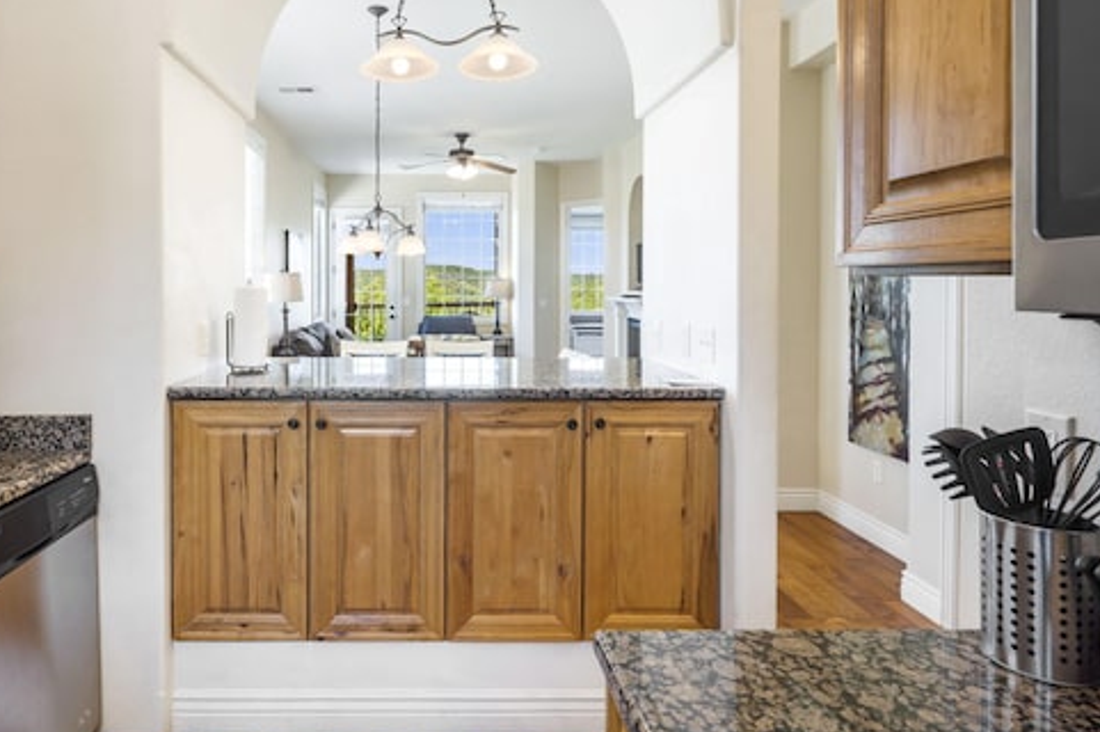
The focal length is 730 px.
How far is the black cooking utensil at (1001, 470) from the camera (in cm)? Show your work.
Edge pixels: (1022, 428), (1022, 523)
Physical size ≈ 12.5 cm
Size in the image = 523 - 428 = 95 px
Depth = focal length × physical size / size in the image = 730 × 12.5 / 95 = 96.1 cm
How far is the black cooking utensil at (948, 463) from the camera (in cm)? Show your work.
Edge pixels: (954, 426), (954, 500)
Physical size ≈ 10.1 cm
Size in the image = 500 - 426 = 74 px
Depth = focal length × physical size / size in the image = 730 × 10.1 / 74 = 99.6 cm
